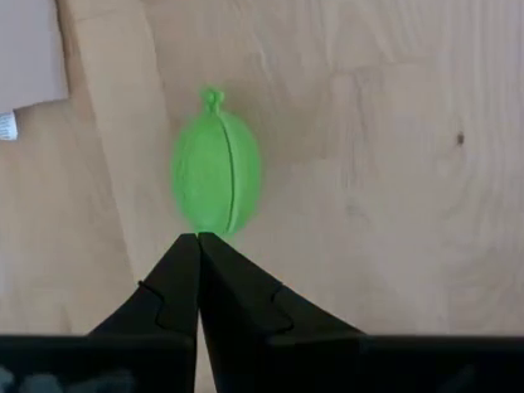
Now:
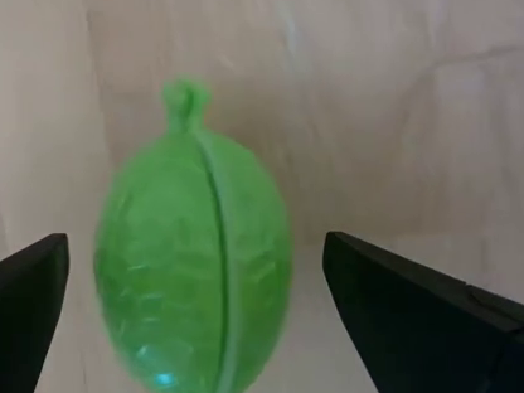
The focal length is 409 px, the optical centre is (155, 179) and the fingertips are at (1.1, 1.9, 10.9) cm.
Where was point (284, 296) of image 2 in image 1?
[259, 189]
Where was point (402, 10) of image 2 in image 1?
[315, 47]
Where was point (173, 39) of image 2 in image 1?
[202, 57]
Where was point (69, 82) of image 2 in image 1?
[144, 82]
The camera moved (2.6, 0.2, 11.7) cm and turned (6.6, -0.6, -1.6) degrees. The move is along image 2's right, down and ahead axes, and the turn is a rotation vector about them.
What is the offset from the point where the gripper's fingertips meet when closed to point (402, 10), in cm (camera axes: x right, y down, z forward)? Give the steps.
Same point in image 1: (315, 47)
Lens distortion: small
Corrected for the turn = (315, 47) rotated by (-6.6, 0.6, 1.6) degrees = (318, 101)
Shift in y = 101 − 10 = 91 px
Pixels from centre = 101 − 179 = -78 px
Depth = (focal length × move down − pixels from centre × move ahead) ÷ shift = (409 × 0.2 − (-78) × 11.7) ÷ 91 = (81.8 − (-912.6)) ÷ 91 = 994.4 ÷ 91 = 10.9 cm
Right of the camera ≈ 6.7 cm
Down from the camera ≈ -4.6 cm
Offset = (right, down, depth) − fingertips = (6.7, -4.6, 10.9) − (1.1, 1.9, 10.9) = (5.6, -6.5, 0.0) cm
Between the fingers? no
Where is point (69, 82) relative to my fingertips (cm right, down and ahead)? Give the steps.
Same point in image 1: (144, 82)
Lens distortion: small
Corrected for the turn = (144, 82) rotated by (-6.6, 0.6, 1.6) degrees = (150, 130)
Shift in x = 150 − 69 = 81 px
Pixels from centre = 150 − 155 = -5 px
Depth = (focal length × move right − pixels from centre × move ahead) ÷ shift = (409 × 2.6 − (-5) × 11.7) ÷ 81 = (1063.4 − (-58.5)) ÷ 81 = 1121.9 ÷ 81 = 13.9 cm
Right of the camera = (x − centre x) × depth ÷ focal length = (69 − 155) × 13.9 ÷ 409 = -2.9 cm
Down from the camera = (y − centre y) × depth ÷ focal length = (82 − 179) × 13.9 ÷ 409 = -3.3 cm
Offset = (right, down, depth) − fingertips = (-2.9, -3.3, 13.9) − (1.1, 1.9, 10.9) = (-4.0, -5.2, 3.0) cm
Between the fingers? no
